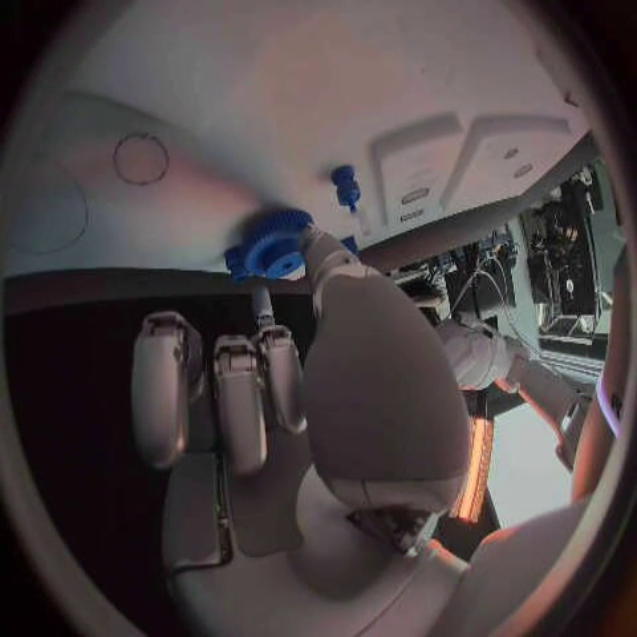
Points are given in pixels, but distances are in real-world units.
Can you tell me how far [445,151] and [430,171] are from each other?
1.9 centimetres

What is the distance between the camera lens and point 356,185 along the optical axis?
9.4 cm

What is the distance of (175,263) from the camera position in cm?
12.2

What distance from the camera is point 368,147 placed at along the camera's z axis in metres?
0.08

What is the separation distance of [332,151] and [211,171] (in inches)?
2.41

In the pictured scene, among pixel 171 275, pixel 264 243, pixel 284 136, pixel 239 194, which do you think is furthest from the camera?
pixel 171 275

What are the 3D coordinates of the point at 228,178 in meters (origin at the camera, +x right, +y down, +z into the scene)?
(-0.043, -0.057, 0.074)

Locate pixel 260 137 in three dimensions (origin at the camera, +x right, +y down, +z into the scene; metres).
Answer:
(-0.022, -0.062, 0.059)

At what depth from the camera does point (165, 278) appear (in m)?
0.16

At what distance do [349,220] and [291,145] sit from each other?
0.342 ft

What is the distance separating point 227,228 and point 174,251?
0.04 m

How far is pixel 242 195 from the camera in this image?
0.09 m

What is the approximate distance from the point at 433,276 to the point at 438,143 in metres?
1.45

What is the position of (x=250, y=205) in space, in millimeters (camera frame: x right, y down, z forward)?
(-39, -57, 99)

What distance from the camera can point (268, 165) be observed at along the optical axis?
0.08m

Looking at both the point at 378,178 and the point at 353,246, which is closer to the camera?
the point at 378,178

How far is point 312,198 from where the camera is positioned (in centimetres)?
11.4

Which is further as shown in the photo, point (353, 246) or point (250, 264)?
point (353, 246)

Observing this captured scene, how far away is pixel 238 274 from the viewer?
14.5 centimetres

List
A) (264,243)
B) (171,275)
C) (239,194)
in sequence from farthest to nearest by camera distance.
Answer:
(171,275) → (264,243) → (239,194)

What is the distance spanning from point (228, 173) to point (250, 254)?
59mm

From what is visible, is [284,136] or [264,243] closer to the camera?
[284,136]

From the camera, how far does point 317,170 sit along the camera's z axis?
9.0 centimetres
